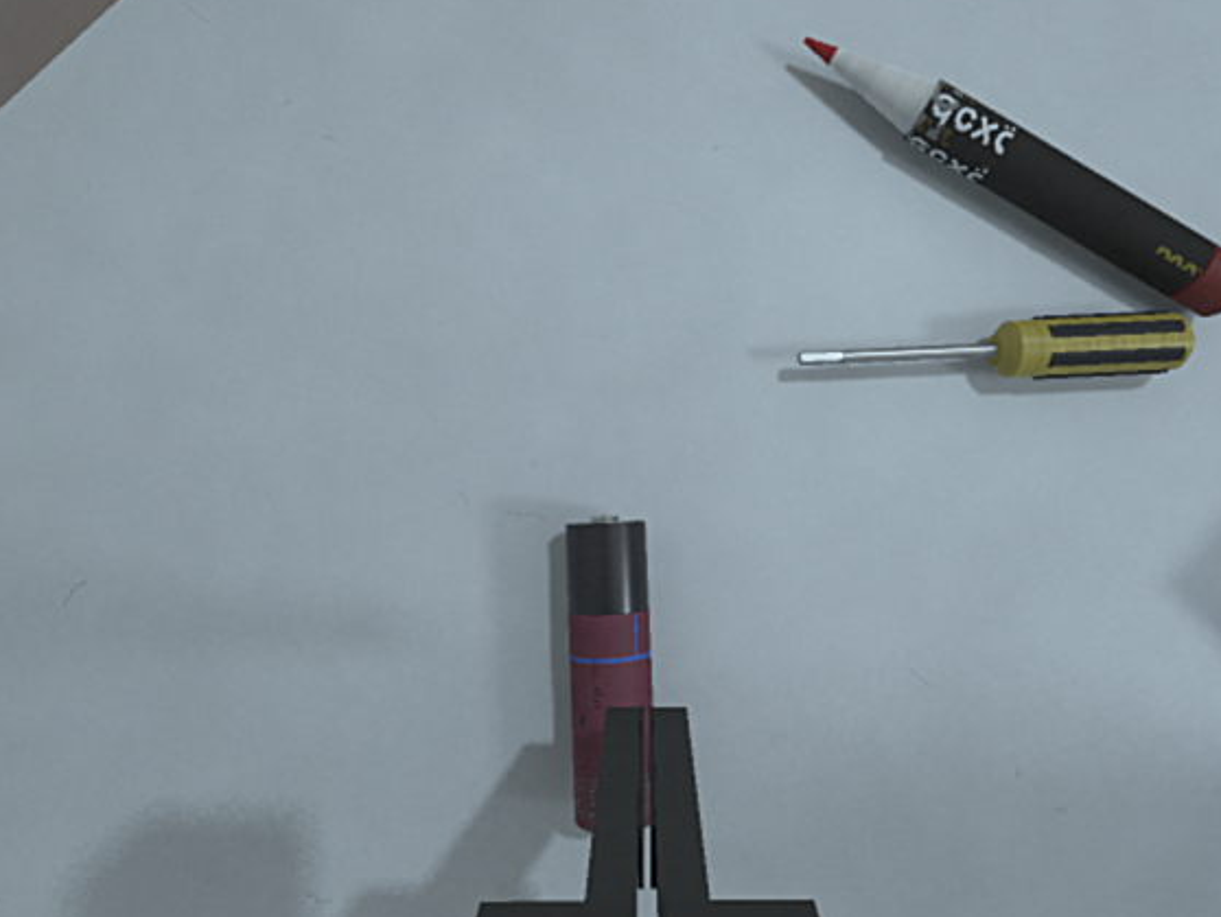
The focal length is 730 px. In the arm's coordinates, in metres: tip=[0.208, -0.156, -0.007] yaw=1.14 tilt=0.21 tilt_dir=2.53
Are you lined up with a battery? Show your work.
Battery: pixel (607, 644)
Where the gripper would land: (641, 692)
Offset right in the picture ≈ -0.007 m
Offset up in the picture ≈ 0.011 m
Picture right, in the arm's axes = (cos(yaw), sin(yaw)) = (cos(1.14), sin(1.14)) = (0.418, 0.909)
Picture up, in the arm's axes = (-sin(yaw), cos(yaw)) = (-0.909, 0.418)
Move = offset right · picture right + offset up · picture up = -0.007 · (0.418, 0.909) + 0.011 · (-0.909, 0.418) = (-0.013, -0.002) m
Goal = tip + move = (0.208, -0.156) + (-0.013, -0.002) = (0.195, -0.158) m
Length of the move = √((-0.013)² + (-0.002)²) = 0.013 m
Lined up (within 0.02 m)? 0.013 < 0.02, so yes
